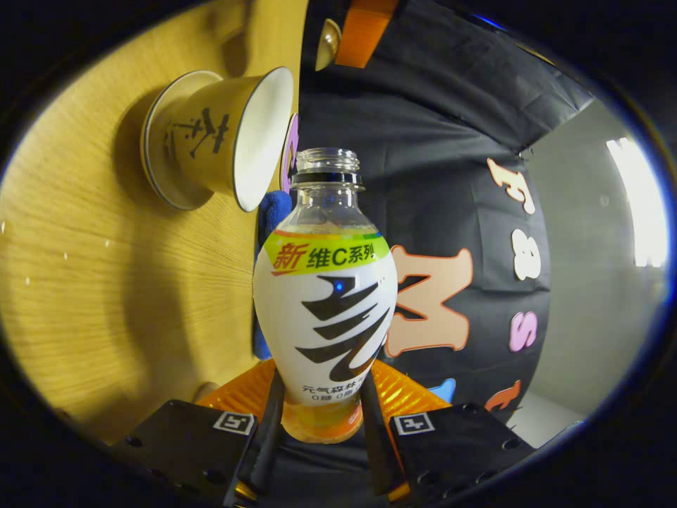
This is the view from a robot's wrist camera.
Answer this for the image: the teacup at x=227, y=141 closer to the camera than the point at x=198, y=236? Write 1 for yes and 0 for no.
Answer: 1
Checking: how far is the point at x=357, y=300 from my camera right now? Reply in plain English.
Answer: The distance between the lens and the point at x=357, y=300 is 7.2 centimeters.
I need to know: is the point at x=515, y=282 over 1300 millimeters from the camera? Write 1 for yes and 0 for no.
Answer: 0
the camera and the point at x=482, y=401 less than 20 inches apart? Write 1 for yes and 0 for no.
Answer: 0
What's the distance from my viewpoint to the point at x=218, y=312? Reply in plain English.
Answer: The point at x=218, y=312 sits 21.6 centimeters from the camera.
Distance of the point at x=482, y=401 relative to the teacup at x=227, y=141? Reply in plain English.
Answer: The vector from the teacup at x=227, y=141 to the point at x=482, y=401 has a length of 119.4 centimeters.
